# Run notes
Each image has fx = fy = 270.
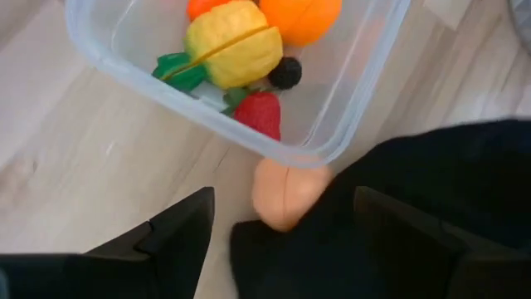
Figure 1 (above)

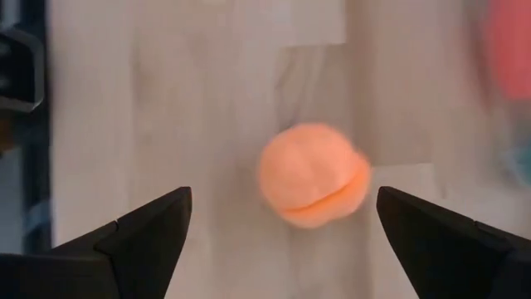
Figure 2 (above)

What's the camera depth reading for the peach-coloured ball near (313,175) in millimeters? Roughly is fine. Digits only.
146
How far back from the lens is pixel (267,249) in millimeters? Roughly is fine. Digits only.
165
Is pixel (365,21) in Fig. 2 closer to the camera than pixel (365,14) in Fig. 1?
Yes
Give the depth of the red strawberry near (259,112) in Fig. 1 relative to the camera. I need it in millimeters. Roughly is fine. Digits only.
168
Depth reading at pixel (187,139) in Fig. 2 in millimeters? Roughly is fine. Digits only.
171
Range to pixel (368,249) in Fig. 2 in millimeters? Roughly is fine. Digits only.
163
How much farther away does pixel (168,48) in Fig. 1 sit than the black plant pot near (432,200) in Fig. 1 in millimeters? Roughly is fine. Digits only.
49
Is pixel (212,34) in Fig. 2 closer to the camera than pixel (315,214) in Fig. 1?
No
